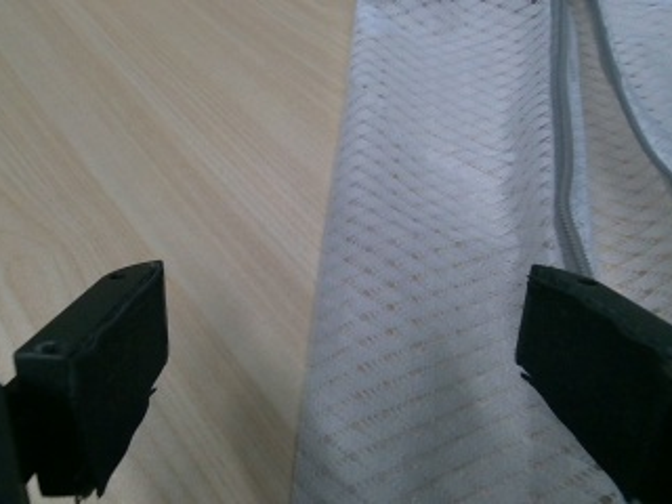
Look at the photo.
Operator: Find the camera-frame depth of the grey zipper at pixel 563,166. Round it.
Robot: 16 cm.
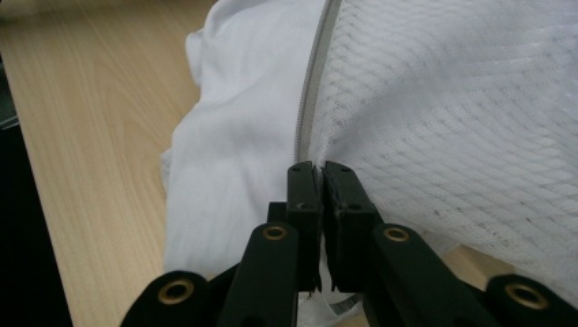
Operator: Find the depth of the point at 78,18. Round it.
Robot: 29 cm.
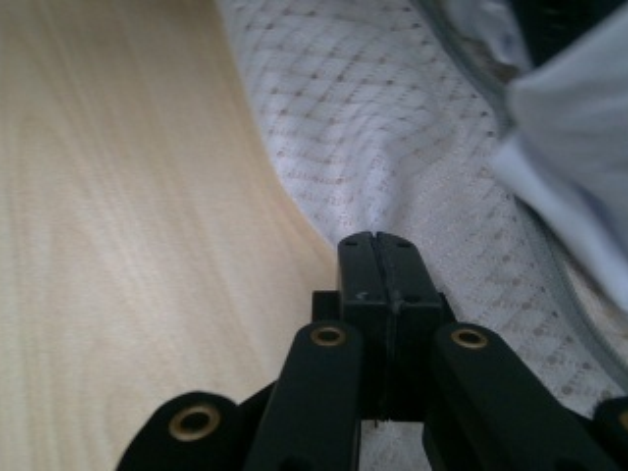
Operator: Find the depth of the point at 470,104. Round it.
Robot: 14 cm.
